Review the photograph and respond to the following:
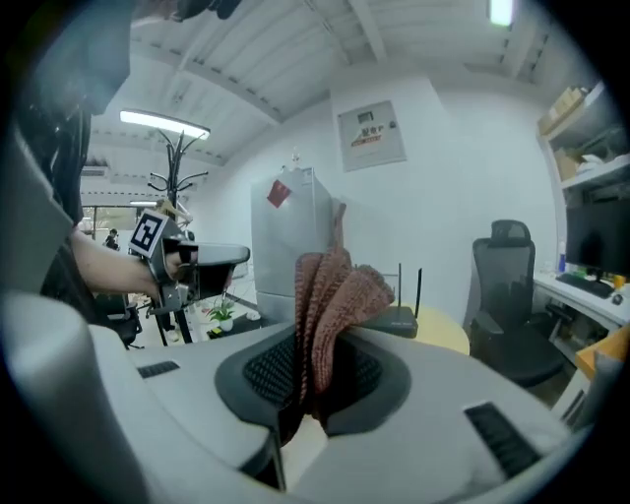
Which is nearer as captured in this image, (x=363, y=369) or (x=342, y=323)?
(x=363, y=369)

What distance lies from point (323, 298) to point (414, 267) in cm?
102.8

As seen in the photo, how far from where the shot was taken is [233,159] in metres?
2.24

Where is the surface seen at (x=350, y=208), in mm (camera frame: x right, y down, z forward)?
(267, -307, 1076)

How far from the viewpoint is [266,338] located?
0.241 feet

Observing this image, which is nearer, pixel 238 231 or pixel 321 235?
pixel 321 235

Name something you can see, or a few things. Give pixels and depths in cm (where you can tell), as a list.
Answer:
- knitted cloth (330,294): 9.3 cm
- router (400,318)

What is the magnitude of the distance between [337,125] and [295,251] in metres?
1.13

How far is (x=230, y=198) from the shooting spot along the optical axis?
2297 millimetres

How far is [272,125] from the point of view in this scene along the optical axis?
1719 mm

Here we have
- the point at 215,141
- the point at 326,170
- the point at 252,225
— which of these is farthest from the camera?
the point at 215,141

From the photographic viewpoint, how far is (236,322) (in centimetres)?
95.0

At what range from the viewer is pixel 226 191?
2360 millimetres

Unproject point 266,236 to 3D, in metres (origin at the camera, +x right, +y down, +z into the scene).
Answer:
(-0.345, -0.085, 1.007)

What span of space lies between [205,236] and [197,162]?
5.367ft

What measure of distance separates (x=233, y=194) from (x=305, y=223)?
202.6 centimetres

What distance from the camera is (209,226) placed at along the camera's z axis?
9.302ft

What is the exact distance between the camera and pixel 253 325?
0.93m
